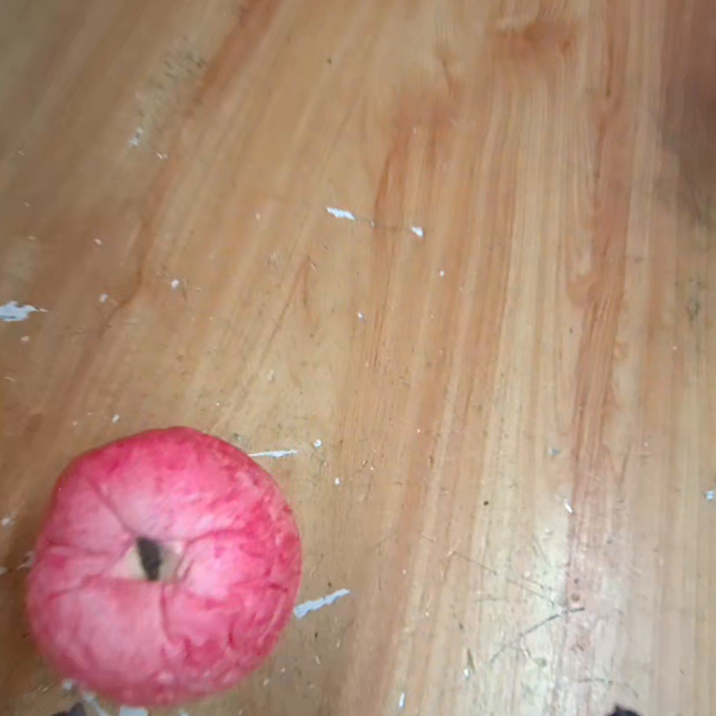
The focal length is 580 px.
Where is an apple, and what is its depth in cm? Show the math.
Position in the image: (164, 577)
Edges: (42, 531), (292, 607)
Apparent size = √((292 − 42)² + (607 − 531)²) = 261 px
True size ≈ 6.1 cm
Distance = focal length × true size ÷ apparent size = 580 × 6.1 ÷ 261 = 13.6 cm
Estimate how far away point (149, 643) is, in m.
0.126
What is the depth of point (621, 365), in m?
0.230
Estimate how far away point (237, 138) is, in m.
0.258
